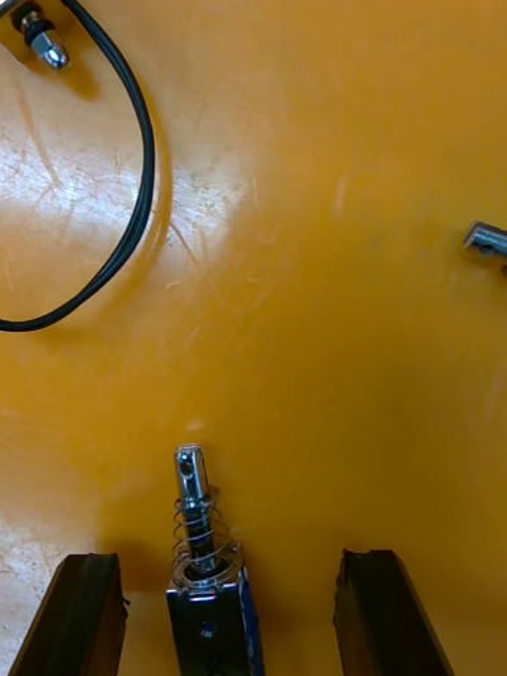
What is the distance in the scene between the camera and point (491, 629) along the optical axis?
0.11 m

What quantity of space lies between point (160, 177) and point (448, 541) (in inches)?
3.62

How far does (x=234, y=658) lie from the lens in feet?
0.31

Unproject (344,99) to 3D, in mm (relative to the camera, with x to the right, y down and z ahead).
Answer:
(17, -45, 97)

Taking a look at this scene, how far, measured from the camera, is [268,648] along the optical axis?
0.362 feet

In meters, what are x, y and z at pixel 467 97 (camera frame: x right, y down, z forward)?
(0.040, -0.045, 0.096)

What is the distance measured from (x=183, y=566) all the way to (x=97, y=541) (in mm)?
21

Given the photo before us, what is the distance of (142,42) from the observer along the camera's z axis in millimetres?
96

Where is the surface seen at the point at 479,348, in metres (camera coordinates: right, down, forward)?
(0.044, 0.002, 0.102)

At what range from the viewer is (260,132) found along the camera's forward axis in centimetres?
9.7

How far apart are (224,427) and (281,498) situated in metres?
0.02

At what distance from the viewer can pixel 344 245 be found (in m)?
0.10

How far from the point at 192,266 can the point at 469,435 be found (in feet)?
0.21

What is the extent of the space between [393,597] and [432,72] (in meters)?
0.09

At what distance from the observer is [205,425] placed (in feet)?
0.34

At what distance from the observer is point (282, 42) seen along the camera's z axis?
0.313 feet

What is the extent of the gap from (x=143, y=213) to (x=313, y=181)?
33mm

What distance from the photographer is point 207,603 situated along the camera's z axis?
0.306 feet
